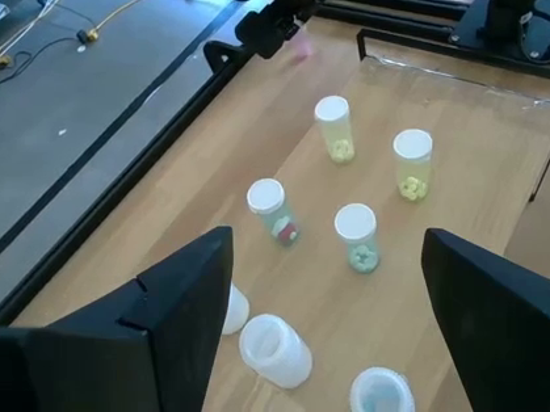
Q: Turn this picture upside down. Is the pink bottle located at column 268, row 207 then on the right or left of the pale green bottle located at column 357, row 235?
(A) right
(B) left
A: (A) right
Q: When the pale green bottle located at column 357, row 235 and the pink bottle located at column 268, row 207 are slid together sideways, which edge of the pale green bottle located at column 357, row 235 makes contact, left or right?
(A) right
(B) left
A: (B) left
